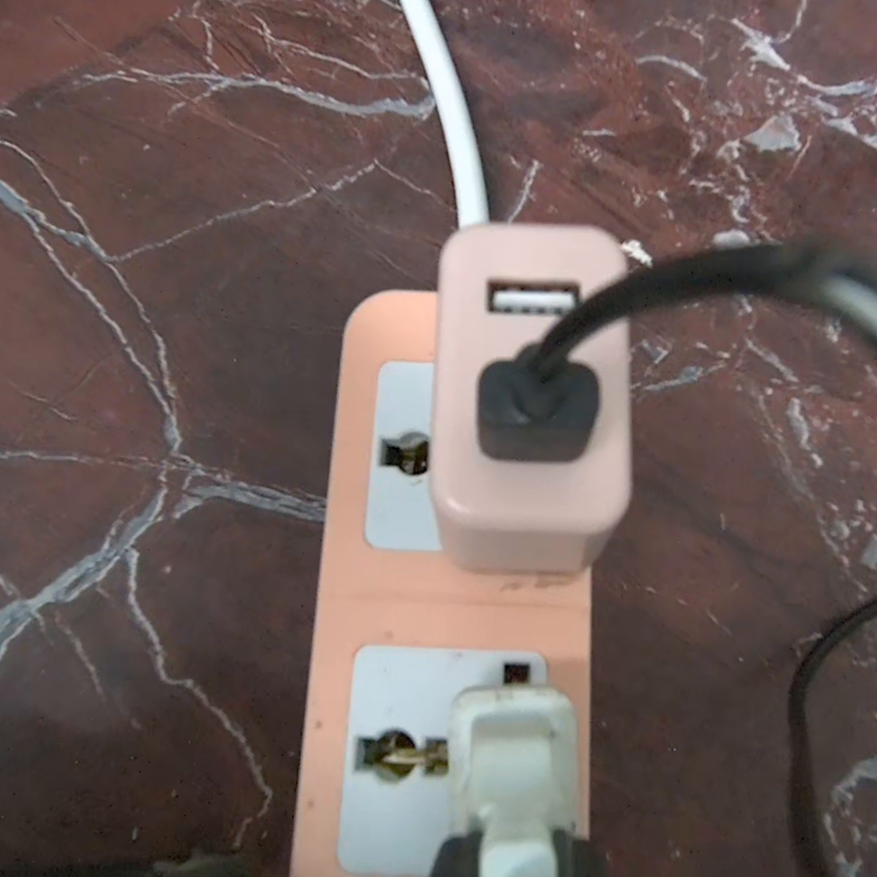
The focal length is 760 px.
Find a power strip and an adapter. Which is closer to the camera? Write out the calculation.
Power strip: pixel (416, 622), depth ≈ 13.3 cm
Adapter: pixel (528, 459), depth ≈ 9.4 cm
Depths: 9.4 < 13.3
Closer: adapter
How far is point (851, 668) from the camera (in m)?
0.16
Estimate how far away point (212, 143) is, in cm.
19.3
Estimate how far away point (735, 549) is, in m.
0.17
